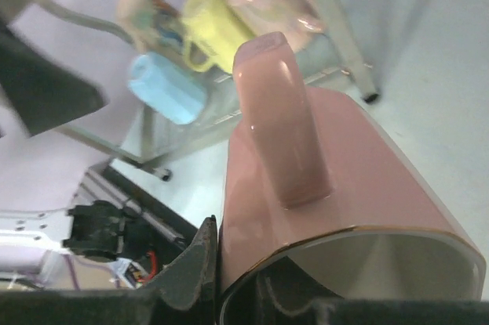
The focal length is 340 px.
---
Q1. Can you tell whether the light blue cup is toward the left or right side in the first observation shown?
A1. left

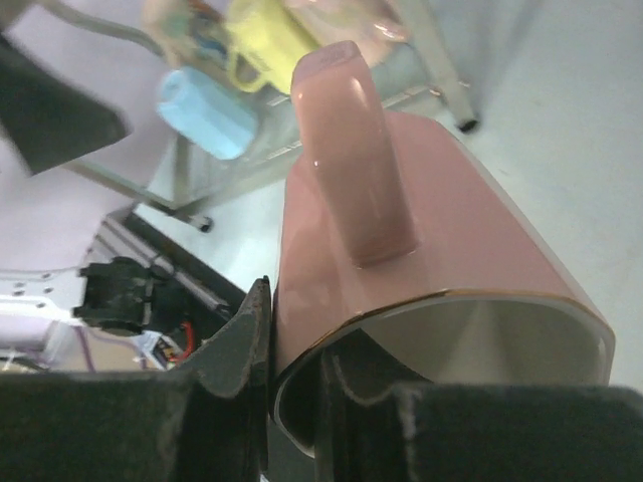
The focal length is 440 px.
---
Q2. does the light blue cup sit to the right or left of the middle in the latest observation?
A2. left

